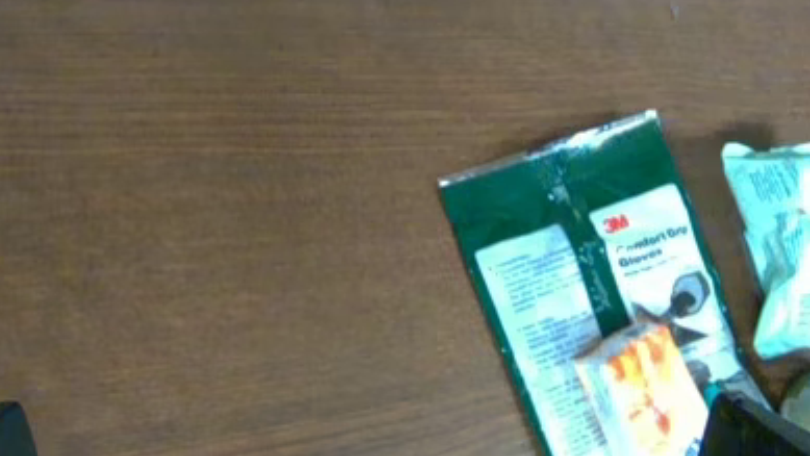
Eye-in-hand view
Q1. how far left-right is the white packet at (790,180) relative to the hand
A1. 23.7cm right.

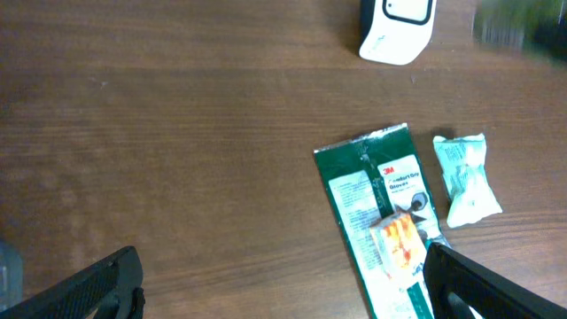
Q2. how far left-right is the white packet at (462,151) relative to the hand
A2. 23.7cm right.

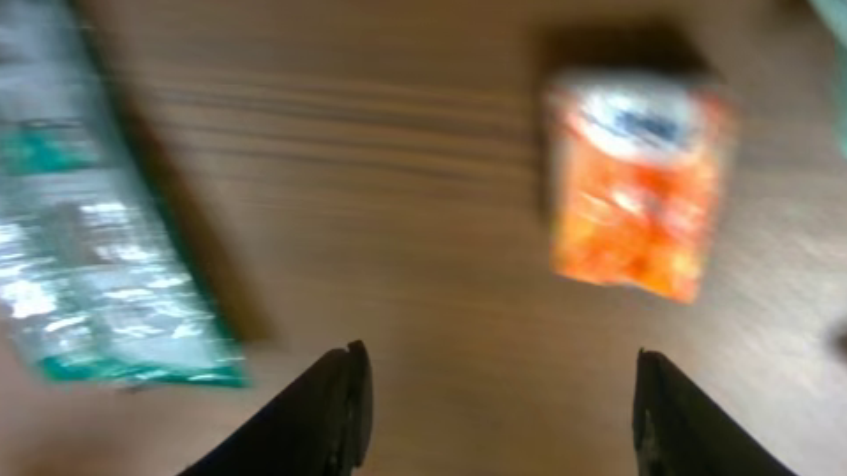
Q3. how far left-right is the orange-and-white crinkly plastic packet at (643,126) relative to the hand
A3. 4.8cm right.

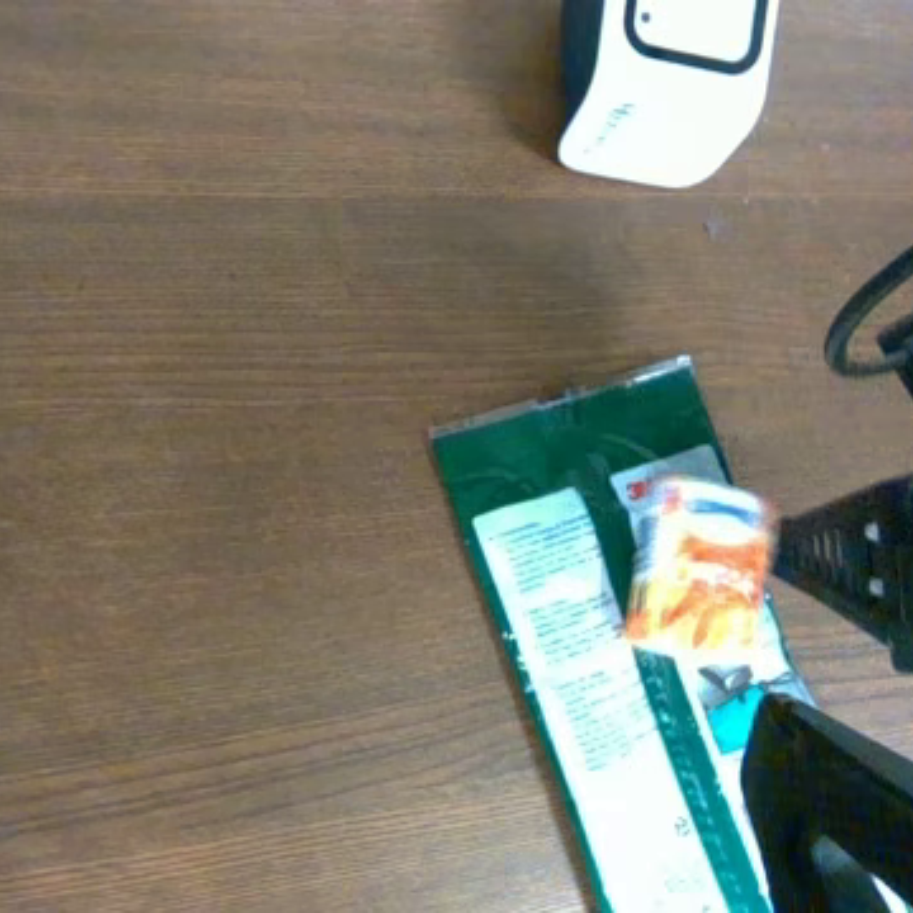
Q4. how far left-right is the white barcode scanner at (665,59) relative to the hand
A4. 14.9cm right.

